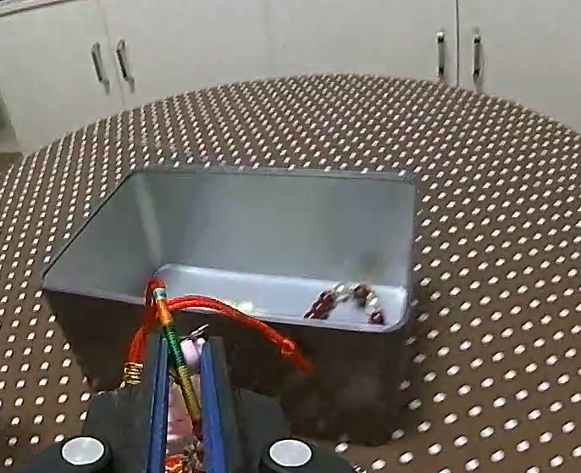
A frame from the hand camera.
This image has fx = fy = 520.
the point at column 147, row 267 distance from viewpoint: 0.28 metres
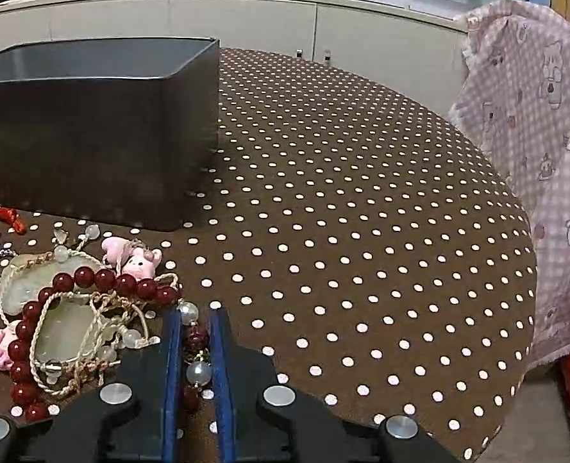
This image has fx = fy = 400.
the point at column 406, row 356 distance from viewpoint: 0.13 metres
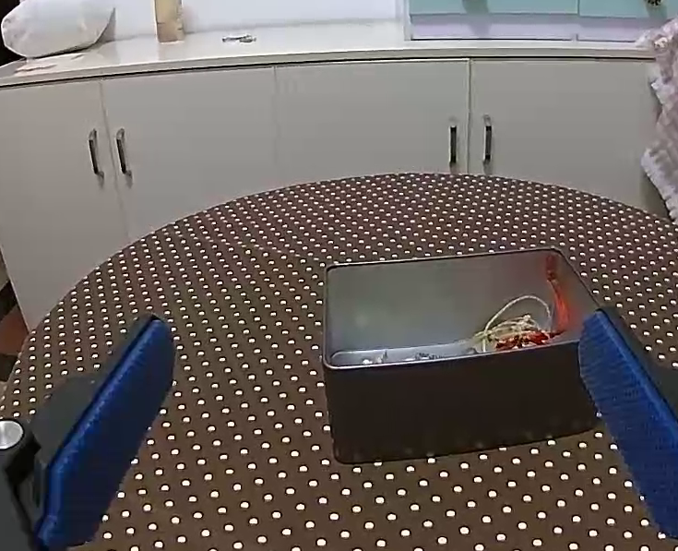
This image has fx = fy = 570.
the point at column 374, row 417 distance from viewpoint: 0.26 metres
